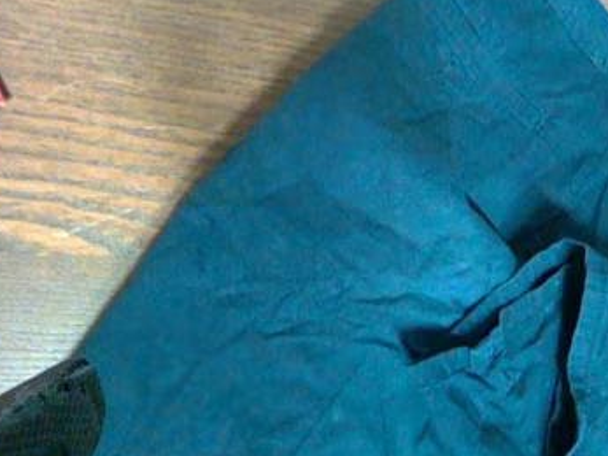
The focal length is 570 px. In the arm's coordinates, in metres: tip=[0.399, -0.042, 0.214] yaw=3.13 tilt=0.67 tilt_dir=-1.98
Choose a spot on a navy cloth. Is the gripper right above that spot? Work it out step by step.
Navy cloth: pixel (484, 227)
Going straight down, the gripper lands at: (246, 309)
Gap right in the picture ≈ 0.122 m
Gap up in the picture ≈ 0.045 m
Picture right, in the arm's axes = (cos(yaw), sin(yaw)) = (cos(3.13), sin(3.13)) = (-1.000, 0.012)
Picture up, in the arm's axes = (-sin(yaw), cos(yaw)) = (-0.012, -1.000)
Move = gap right * picture right + gap up * picture up = 0.122 * (-1.000, 0.012) + 0.045 * (-0.012, -1.000) = (-0.123, -0.044) m
New position = tip + move = (0.399, -0.042) + (-0.123, -0.044) = (0.276, -0.086) m
Distance to move = sqrt((-0.123)^2 + (-0.044)^2) = 0.131 m
Lined up (within 0.02 m)? 0.131 >= 0.02, so no
